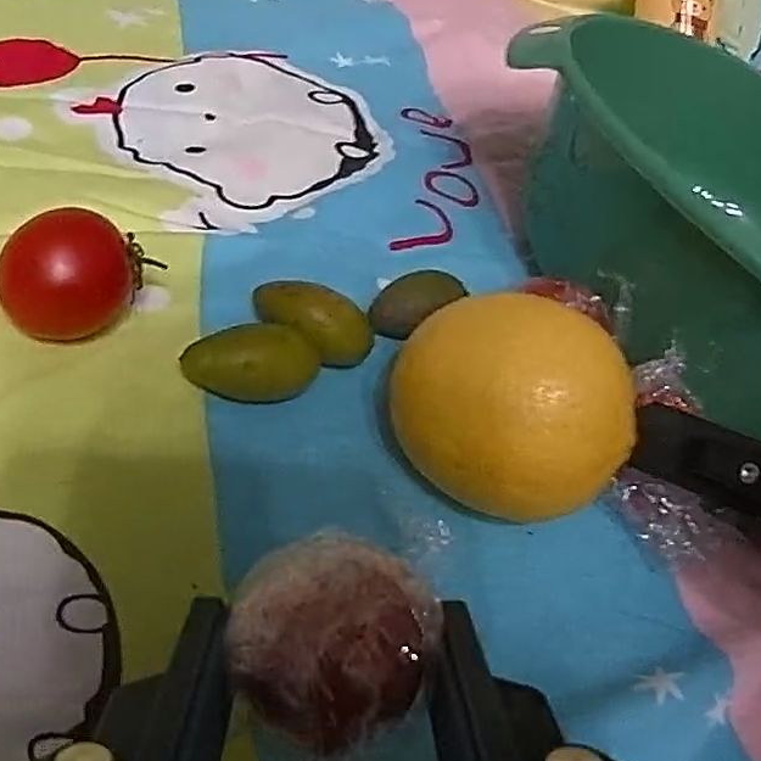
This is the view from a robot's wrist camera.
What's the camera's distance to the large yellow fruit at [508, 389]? Approximately 6.1in.
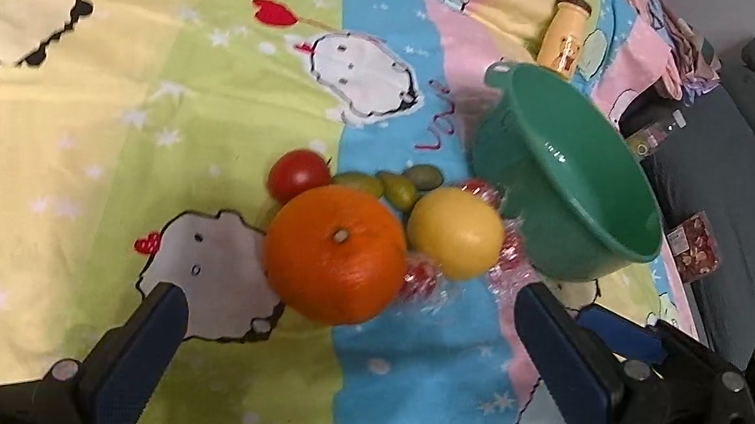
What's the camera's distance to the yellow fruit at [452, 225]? Approximately 8.3in.
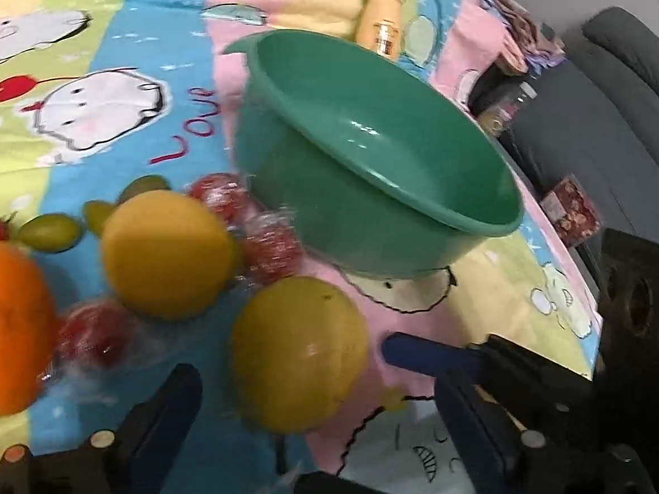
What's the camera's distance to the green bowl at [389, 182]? Approximately 5.1in.
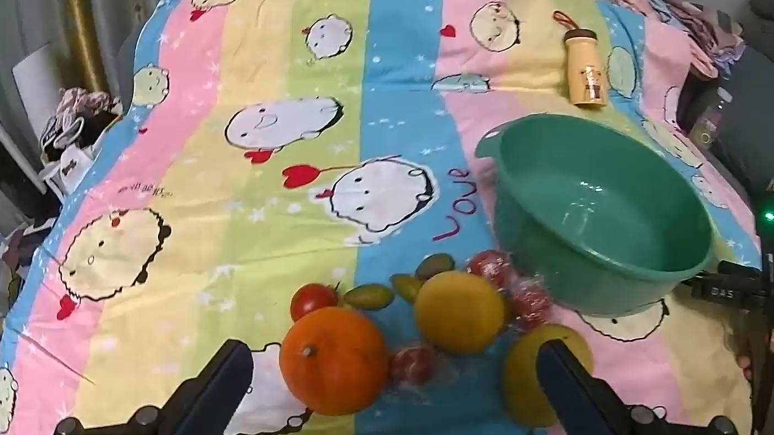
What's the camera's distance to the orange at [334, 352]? Approximately 6.6in.
